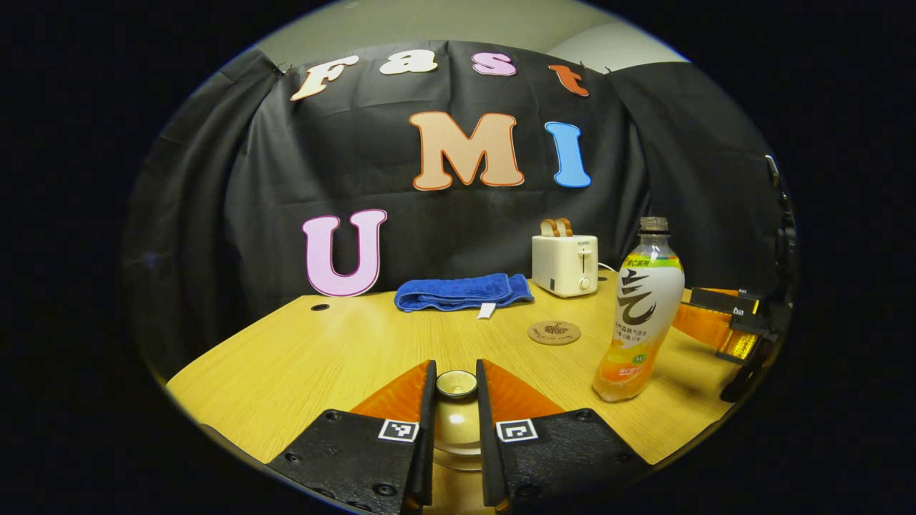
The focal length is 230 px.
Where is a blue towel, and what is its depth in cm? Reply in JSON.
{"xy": [444, 294], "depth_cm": 60.1}
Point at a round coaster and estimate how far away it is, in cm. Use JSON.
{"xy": [552, 331], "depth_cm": 37.3}
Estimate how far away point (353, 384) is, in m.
0.24
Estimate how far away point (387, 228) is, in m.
0.78
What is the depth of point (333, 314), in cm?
53.4
